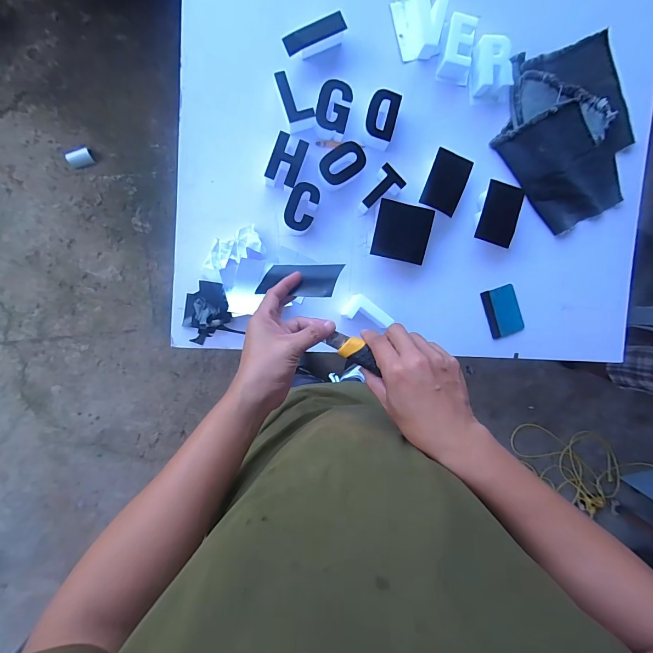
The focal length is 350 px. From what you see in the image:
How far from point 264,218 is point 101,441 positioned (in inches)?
45.93

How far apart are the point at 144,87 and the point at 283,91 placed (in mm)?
927

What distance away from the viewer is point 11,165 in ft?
4.110

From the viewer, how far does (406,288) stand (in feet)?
2.204

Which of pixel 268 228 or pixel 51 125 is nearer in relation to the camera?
pixel 268 228

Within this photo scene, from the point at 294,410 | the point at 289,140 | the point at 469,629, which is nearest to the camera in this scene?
the point at 469,629

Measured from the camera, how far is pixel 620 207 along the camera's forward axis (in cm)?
69.8

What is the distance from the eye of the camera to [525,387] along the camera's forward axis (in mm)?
1461

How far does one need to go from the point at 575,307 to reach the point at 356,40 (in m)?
0.667

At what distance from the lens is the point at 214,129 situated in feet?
2.024

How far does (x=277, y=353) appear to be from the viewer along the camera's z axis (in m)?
0.371

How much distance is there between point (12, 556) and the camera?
50.95 inches

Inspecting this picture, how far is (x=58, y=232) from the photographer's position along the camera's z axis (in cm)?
127.4

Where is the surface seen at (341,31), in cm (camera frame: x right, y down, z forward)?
(2.6, -51.8, 61.1)

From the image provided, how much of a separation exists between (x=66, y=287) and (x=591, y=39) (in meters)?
1.646

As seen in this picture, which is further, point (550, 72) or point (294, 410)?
point (550, 72)

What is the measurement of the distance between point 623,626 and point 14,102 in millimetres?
1949

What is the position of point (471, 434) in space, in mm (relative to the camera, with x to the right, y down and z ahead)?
(139, 104, 335)

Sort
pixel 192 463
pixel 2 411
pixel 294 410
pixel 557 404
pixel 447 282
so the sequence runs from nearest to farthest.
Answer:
pixel 192 463 < pixel 294 410 < pixel 447 282 < pixel 2 411 < pixel 557 404

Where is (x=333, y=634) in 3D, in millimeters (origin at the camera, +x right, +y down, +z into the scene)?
(4, 170, 192)

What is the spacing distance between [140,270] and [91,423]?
600 millimetres

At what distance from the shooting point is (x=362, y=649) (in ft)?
0.611

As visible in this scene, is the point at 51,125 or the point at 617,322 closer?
the point at 617,322
